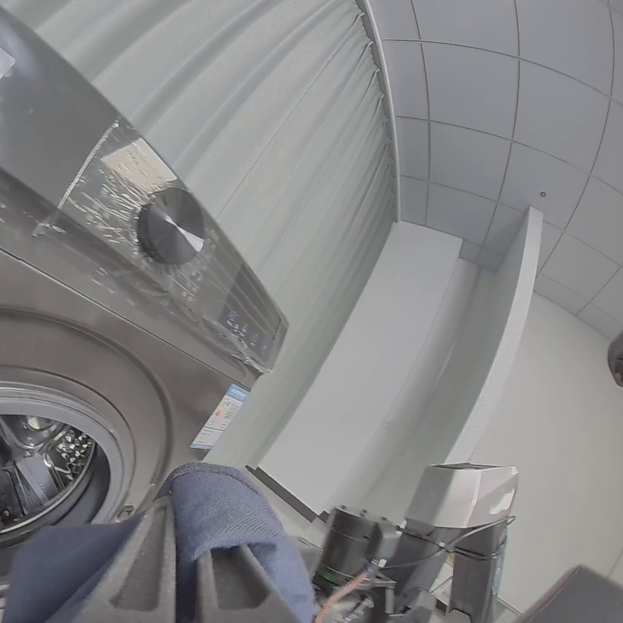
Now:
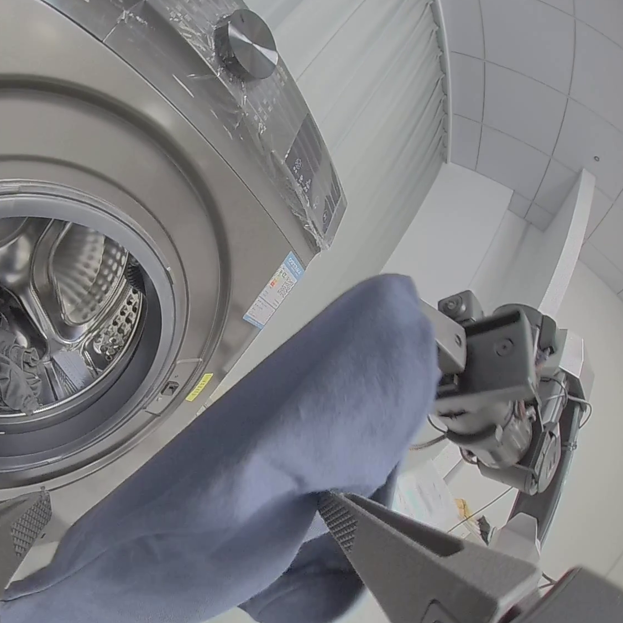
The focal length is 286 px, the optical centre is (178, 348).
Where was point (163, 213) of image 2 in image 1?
[101, 387]
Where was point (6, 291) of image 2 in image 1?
out of view
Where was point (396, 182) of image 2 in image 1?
[350, 251]
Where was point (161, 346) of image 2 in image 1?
[113, 484]
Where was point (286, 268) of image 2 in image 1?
[230, 397]
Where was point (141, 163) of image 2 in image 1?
[75, 354]
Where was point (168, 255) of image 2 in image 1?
[110, 416]
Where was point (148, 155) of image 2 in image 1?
[81, 346]
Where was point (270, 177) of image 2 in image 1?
[204, 336]
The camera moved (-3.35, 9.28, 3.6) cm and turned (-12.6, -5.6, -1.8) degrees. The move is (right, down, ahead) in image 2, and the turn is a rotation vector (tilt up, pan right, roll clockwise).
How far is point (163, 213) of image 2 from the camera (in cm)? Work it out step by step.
Same point in image 1: (101, 387)
Lens distortion: too large to triangulate
Estimated depth ~ 23.4 cm
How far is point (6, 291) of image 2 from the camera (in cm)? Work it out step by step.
Same point in image 1: out of view, so can't triangulate
Estimated depth ~ 45.9 cm
